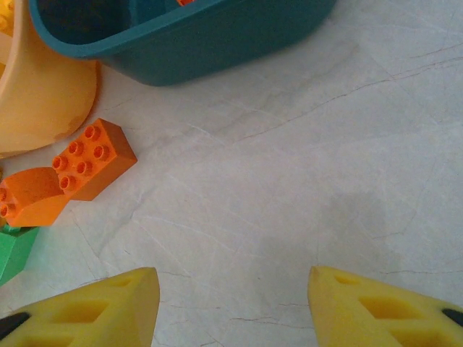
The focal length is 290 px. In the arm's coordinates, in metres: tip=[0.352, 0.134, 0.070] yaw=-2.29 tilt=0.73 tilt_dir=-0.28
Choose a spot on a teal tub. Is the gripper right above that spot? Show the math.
Teal tub: at (161, 43)
Where the gripper would land: (273, 262)
Error right in the picture ≈ -0.032 m
Error up in the picture ≈ 0.097 m
Picture right, in the arm's axes = (cos(yaw), sin(yaw)) = (cos(-2.29), sin(-2.29)) = (-0.659, -0.752)
Picture up, in the arm's axes = (-sin(yaw), cos(yaw)) = (0.752, -0.659)
Move = error right * picture right + error up * picture up = -0.032 * (-0.659, -0.752) + 0.097 * (0.752, -0.659) = (0.094, -0.040) m
New position = tip + move = (0.352, 0.134) + (0.094, -0.040) = (0.446, 0.094) m
Distance to move = sqrt(0.094^2 + (-0.040)^2) = 0.102 m
Lined up (within 0.02 m)? 0.102 >= 0.02, so no
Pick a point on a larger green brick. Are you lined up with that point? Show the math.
Larger green brick: at (17, 245)
Where the gripper would land: (273, 262)
Error right in the picture ≈ -0.170 m
Error up in the picture ≈ 0.008 m
Picture right, in the arm's axes = (cos(yaw), sin(yaw)) = (cos(-2.29), sin(-2.29)) = (-0.659, -0.752)
Picture up, in the arm's axes = (-sin(yaw), cos(yaw)) = (0.752, -0.659)
Move = error right * picture right + error up * picture up = -0.170 * (-0.659, -0.752) + 0.008 * (0.752, -0.659) = (0.118, 0.123) m
New position = tip + move = (0.352, 0.134) + (0.118, 0.123) = (0.470, 0.257) m
Distance to move = sqrt(0.118^2 + 0.123^2) = 0.170 m
Lined up (within 0.02 m)? 0.170 >= 0.02, so no
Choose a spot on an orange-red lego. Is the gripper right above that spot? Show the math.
Orange-red lego: at (100, 155)
Where the gripper would land: (273, 262)
Error right in the picture ≈ -0.101 m
Error up in the picture ≈ 0.063 m
Picture right, in the arm's axes = (cos(yaw), sin(yaw)) = (cos(-2.29), sin(-2.29)) = (-0.659, -0.752)
Picture up, in the arm's axes = (-sin(yaw), cos(yaw)) = (0.752, -0.659)
Move = error right * picture right + error up * picture up = -0.101 * (-0.659, -0.752) + 0.063 * (0.752, -0.659) = (0.114, 0.034) m
New position = tip + move = (0.352, 0.134) + (0.114, 0.034) = (0.466, 0.168) m
Distance to move = sqrt(0.114^2 + 0.034^2) = 0.119 m
Lined up (within 0.02 m)? 0.119 >= 0.02, so no
